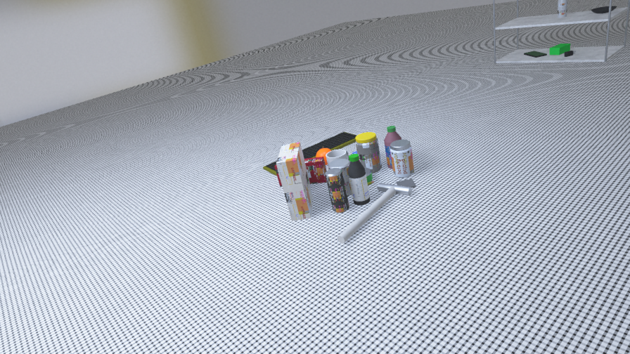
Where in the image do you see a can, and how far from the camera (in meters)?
[337,189], 1.216 meters

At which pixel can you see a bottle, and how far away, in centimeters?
[358,181], 123.5 centimeters

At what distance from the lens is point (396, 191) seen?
4.187 feet

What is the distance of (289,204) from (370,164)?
1.179ft

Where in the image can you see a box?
[295,181]

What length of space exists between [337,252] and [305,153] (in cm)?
72.9

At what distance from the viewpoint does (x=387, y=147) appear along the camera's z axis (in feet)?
4.69

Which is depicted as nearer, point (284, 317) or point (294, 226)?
point (284, 317)

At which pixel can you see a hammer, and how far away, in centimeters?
(374, 208), 119.7 centimeters

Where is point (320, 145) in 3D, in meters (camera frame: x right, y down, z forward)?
(0.023, -0.140, 1.783)

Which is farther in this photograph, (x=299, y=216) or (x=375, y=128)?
(x=375, y=128)

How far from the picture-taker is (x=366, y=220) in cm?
116.6

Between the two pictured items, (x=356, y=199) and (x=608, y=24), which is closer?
(x=356, y=199)

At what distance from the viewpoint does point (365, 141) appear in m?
1.41

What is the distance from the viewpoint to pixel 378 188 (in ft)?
4.32

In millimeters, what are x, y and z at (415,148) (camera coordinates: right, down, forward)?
(391, -110, 1579)

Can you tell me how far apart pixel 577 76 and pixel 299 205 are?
1584mm

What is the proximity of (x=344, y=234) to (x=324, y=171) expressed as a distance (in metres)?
0.40

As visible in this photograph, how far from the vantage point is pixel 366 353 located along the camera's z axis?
2.516ft

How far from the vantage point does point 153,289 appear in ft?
3.60

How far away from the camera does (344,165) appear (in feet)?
4.27
